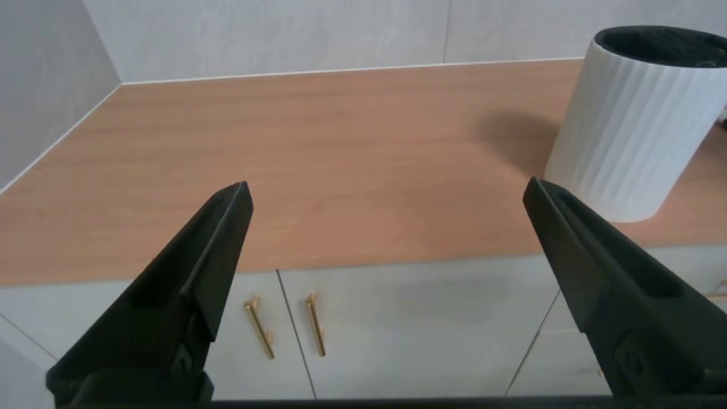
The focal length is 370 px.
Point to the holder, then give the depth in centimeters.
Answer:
(636,119), 35.5 centimeters

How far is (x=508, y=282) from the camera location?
0.468m

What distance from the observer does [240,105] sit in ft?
2.318

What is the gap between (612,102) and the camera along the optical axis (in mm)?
363

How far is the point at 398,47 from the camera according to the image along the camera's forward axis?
0.796m

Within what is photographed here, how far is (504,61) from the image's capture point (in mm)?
832

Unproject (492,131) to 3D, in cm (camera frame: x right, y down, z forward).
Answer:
(21.1, -12.7, 59.6)

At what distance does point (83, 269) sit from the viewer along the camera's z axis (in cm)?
41.1

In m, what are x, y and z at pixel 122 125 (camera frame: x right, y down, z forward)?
(-0.429, -0.151, 0.660)

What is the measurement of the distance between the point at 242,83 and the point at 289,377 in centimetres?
59.6

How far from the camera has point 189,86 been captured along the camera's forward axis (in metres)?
0.786

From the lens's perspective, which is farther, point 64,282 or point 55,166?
point 55,166

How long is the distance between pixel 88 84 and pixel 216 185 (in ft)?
1.360

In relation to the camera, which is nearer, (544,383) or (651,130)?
(651,130)

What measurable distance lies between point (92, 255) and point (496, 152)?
21.35 inches

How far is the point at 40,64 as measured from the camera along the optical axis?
595mm

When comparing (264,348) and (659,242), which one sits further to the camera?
(264,348)

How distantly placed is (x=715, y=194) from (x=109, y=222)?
0.766 metres
